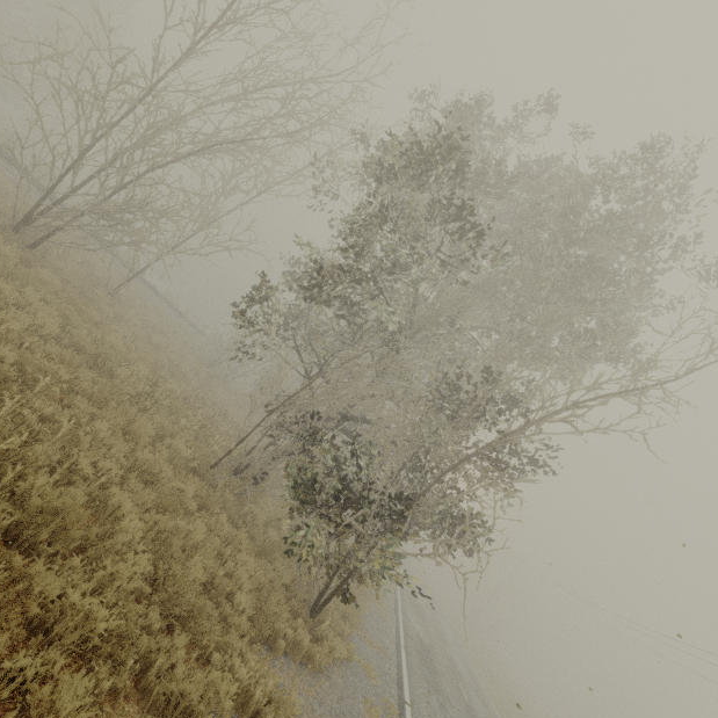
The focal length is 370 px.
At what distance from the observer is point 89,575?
431 cm

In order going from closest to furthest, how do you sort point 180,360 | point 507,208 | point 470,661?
point 507,208
point 180,360
point 470,661

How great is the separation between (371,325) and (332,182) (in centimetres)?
1215

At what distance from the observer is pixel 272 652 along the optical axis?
259 inches

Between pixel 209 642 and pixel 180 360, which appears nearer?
pixel 209 642

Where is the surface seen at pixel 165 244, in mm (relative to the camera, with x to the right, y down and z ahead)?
(-6824, -4047, 13078)

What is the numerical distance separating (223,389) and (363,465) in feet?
55.7

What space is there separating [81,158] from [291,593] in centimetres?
1406

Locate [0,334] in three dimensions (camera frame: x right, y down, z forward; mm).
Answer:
(-6582, -448, 6790)

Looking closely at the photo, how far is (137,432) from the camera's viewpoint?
26.0ft

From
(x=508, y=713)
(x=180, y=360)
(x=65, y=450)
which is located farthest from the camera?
(x=508, y=713)

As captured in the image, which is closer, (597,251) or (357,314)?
(357,314)

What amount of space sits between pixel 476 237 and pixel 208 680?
8.67m

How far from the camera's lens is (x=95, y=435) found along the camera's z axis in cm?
663

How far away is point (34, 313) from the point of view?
8.44 meters

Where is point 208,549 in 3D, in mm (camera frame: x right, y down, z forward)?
(-2656, 3350, 6501)

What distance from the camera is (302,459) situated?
9170 mm

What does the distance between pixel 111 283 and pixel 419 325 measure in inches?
689

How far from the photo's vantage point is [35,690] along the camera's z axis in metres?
3.03

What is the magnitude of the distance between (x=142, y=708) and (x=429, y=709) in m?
10.1

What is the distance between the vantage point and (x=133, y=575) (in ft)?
15.2

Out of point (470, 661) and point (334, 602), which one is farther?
point (470, 661)

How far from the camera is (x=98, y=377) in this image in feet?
29.6
